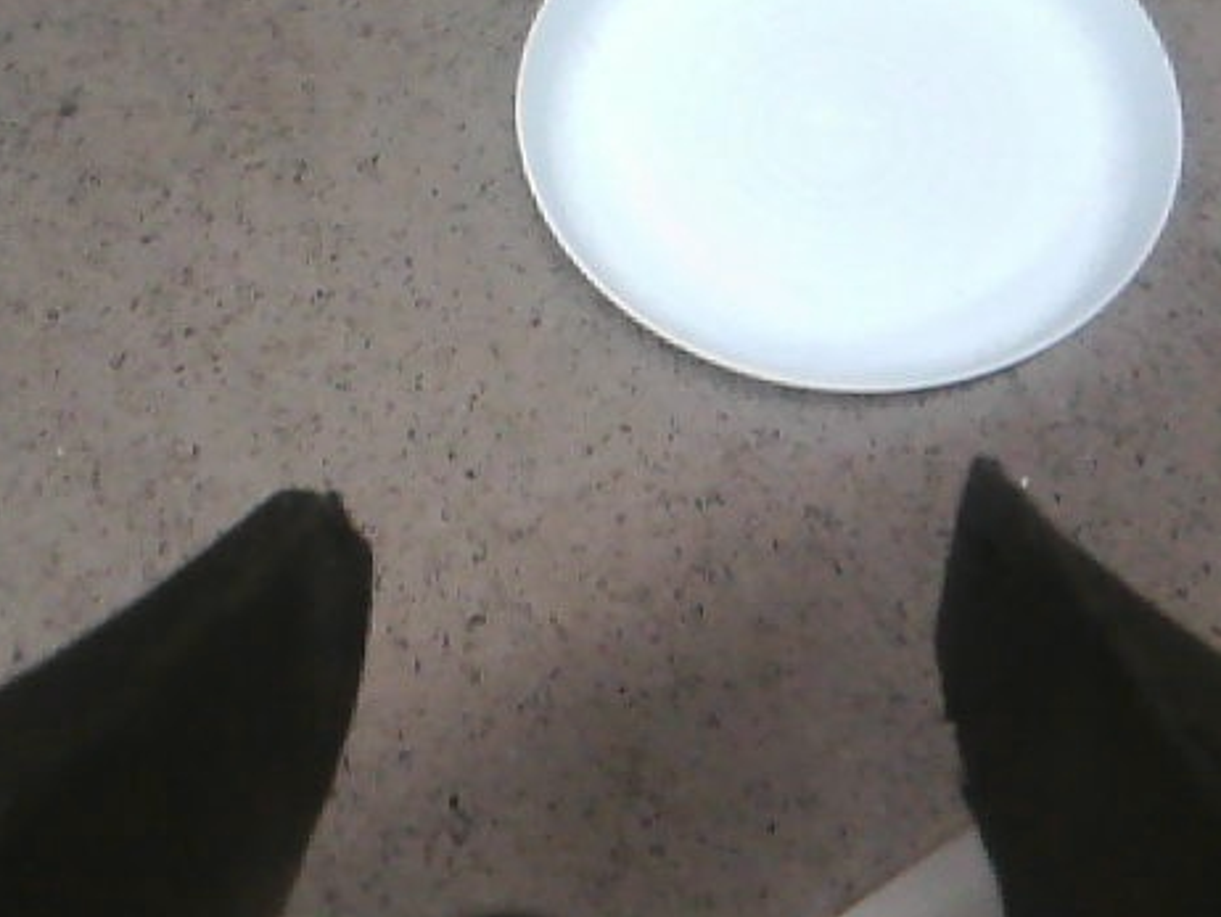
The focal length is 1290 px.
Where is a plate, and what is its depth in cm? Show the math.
Location: (849, 117)
Endpoints: (519, 122), (1180, 122)
Apparent span = 1180 - 519 = 661 px
True span ≈ 17.9 cm
Distance from the camera = focal length × true span / apparent span = 1290 × 17.9 / 661 = 34.9 cm
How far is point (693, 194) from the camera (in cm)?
36.0
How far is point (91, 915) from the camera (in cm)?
7.5
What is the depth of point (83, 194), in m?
0.37
